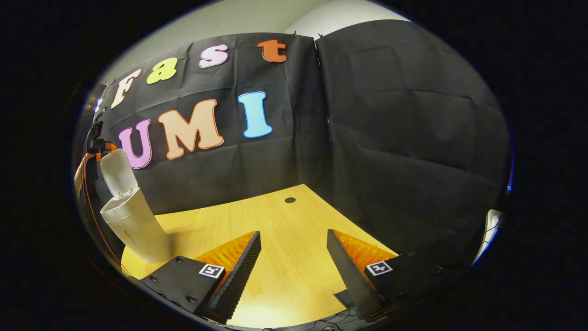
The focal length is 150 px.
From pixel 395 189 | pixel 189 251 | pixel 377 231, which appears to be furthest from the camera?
pixel 377 231

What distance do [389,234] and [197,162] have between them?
1.182m

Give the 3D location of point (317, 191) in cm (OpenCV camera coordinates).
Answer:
(20.9, 8.7, 103.1)

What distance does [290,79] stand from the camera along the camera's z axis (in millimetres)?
706

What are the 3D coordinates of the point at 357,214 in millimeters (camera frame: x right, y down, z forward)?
(463, 257, 907)

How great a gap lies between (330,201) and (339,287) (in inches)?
34.90

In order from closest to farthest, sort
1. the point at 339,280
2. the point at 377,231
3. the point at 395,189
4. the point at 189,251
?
the point at 339,280 < the point at 189,251 < the point at 395,189 < the point at 377,231

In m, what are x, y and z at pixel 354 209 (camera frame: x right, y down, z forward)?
(0.447, 0.222, 0.916)

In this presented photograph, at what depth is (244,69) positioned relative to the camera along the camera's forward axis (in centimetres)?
60.2

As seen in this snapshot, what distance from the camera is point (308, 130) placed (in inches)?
33.88

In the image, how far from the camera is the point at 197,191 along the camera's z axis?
0.760 m

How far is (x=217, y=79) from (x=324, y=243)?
3.270ft

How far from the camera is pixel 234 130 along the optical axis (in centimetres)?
72.2

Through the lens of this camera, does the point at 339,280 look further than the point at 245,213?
No

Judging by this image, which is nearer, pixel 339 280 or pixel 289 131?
pixel 339 280

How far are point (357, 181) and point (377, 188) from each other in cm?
14.7

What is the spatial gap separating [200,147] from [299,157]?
0.573 metres

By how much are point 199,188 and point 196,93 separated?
1.997ft

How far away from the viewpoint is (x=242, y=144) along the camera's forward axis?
2.502ft

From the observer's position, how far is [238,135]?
0.739 meters

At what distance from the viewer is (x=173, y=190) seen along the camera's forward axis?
70.4 centimetres

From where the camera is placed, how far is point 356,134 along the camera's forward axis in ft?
2.417
